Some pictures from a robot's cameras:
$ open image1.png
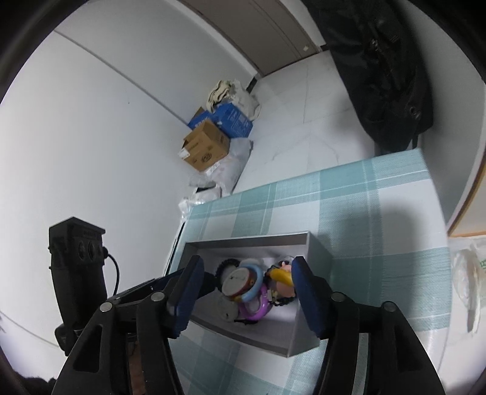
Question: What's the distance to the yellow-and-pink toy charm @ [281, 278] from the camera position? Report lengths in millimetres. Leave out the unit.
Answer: 165

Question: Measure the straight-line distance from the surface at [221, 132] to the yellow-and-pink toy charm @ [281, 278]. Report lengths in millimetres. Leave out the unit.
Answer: 1158

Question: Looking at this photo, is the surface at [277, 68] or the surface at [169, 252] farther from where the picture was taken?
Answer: surface at [277, 68]

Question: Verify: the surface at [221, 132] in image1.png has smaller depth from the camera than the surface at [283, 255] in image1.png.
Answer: no

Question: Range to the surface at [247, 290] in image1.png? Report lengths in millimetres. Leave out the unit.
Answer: 188

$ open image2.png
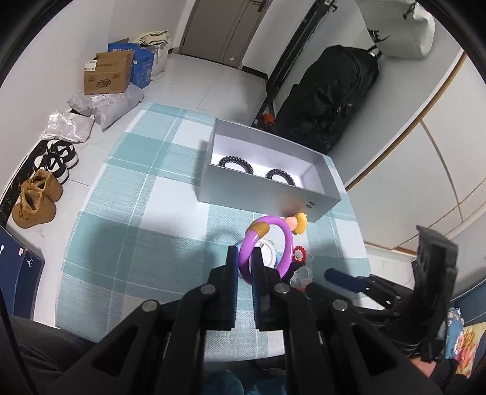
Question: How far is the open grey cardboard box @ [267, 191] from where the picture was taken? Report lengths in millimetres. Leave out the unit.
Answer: 210

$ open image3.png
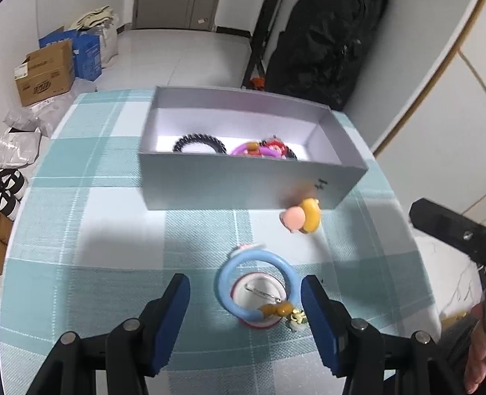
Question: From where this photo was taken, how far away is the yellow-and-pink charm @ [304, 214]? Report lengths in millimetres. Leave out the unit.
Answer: 187

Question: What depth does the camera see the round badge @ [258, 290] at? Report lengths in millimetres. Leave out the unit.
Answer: 154

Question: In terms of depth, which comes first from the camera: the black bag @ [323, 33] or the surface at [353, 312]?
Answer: surface at [353, 312]

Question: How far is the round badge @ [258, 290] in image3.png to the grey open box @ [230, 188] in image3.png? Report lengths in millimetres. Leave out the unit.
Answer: 78

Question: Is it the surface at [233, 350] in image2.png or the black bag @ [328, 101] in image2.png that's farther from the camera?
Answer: black bag @ [328, 101] in image2.png

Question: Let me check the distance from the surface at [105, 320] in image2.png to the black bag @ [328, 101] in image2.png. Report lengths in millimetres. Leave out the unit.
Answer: 614

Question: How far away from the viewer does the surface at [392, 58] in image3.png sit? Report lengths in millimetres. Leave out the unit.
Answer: 333

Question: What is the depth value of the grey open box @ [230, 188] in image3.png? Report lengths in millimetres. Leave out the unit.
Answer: 171

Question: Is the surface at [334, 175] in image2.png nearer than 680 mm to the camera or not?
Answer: yes

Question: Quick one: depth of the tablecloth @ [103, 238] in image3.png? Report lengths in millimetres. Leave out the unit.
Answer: 151

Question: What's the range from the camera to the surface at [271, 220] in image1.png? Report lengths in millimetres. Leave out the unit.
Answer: 253

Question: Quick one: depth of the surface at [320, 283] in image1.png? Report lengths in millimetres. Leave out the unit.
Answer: 84

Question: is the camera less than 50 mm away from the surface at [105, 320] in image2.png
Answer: no

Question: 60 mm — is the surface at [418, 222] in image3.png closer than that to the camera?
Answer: no

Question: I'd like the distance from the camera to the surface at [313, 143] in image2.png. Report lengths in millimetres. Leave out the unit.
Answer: 516

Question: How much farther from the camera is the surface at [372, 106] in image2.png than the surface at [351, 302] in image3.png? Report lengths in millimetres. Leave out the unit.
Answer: 225

